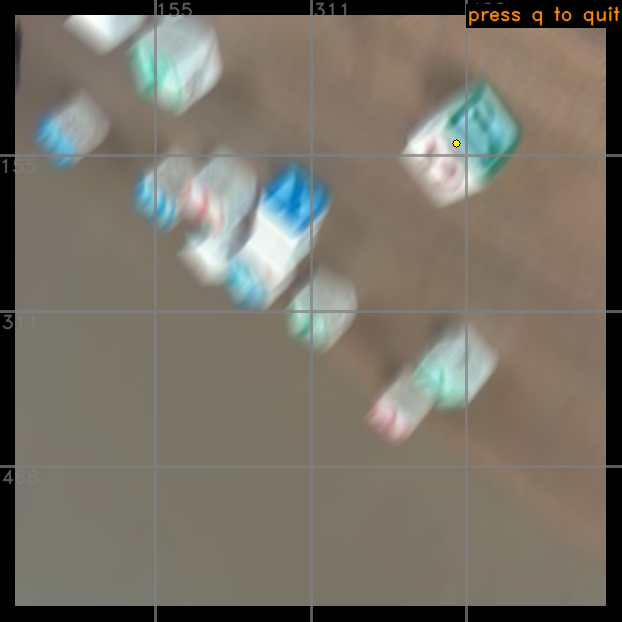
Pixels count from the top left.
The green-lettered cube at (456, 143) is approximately 1.6 inches in width.
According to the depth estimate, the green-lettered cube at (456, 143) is 13.0 inches from the camera.
